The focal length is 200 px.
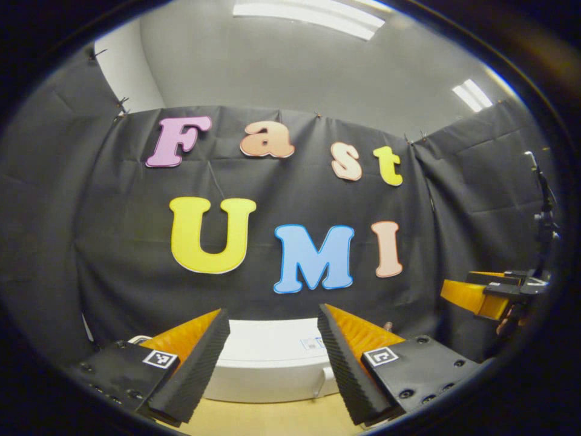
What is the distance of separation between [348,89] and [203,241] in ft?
7.329

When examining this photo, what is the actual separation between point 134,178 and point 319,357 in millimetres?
1002

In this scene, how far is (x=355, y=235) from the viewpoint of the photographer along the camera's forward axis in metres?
0.854

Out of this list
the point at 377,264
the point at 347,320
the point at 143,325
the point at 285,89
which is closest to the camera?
the point at 347,320

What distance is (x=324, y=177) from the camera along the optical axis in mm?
878

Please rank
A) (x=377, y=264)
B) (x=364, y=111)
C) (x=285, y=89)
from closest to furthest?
(x=377, y=264) < (x=285, y=89) < (x=364, y=111)

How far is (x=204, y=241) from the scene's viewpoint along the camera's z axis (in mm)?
673

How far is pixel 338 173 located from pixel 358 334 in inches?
35.17

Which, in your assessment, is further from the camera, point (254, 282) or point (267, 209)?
point (267, 209)

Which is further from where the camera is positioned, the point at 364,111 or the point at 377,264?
the point at 364,111

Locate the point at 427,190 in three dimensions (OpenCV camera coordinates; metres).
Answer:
(0.872, -0.198, 0.986)

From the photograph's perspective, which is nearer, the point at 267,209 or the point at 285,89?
the point at 267,209

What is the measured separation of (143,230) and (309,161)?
0.805 meters

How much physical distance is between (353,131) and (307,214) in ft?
2.241

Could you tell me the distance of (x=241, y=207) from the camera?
74.6cm

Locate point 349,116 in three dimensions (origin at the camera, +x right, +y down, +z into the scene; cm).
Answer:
(78.2, -144.0, 205.4)

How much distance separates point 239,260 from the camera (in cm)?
68.4

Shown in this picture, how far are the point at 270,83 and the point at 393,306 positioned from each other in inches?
95.38

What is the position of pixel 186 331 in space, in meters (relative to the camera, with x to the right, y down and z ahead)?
(-0.067, 0.087, 0.094)

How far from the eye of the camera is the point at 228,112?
2.752ft

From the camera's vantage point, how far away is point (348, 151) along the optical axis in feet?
3.130

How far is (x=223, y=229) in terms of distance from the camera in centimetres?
70.9

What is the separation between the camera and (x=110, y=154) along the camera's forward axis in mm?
593
